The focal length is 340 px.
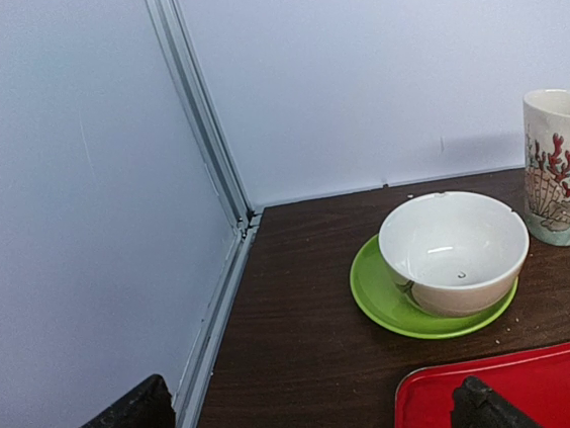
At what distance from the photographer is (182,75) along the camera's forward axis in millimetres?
406

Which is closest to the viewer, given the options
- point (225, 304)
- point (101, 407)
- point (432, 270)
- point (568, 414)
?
point (568, 414)

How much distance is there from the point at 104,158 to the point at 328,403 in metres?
0.268

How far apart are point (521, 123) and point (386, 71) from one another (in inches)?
8.37

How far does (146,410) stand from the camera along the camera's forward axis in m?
0.078

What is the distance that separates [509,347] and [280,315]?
0.202 metres

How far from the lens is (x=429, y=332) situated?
0.224m

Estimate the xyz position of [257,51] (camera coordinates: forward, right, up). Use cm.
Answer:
(40.5, -3.8, 21.0)

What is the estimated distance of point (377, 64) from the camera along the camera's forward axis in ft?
1.283

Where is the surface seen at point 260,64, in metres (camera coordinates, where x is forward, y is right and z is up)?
(0.414, -0.034, 0.195)

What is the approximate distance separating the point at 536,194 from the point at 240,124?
0.378 m

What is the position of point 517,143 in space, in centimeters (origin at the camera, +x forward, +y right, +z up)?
(40.3, 33.4, 10.5)

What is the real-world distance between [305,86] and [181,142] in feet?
0.568

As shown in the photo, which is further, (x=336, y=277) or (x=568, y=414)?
(x=336, y=277)

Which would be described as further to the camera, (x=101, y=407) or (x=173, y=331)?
(x=173, y=331)

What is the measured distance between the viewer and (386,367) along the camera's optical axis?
0.228 metres

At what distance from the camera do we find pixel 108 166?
270 mm

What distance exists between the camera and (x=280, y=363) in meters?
0.261

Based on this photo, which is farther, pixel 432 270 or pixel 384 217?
pixel 384 217

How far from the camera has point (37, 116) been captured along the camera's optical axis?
0.198 m

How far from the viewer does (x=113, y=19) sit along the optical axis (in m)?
0.287

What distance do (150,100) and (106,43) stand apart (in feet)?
0.275

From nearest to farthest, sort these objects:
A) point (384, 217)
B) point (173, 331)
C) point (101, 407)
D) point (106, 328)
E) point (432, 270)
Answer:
1. point (101, 407)
2. point (106, 328)
3. point (432, 270)
4. point (173, 331)
5. point (384, 217)
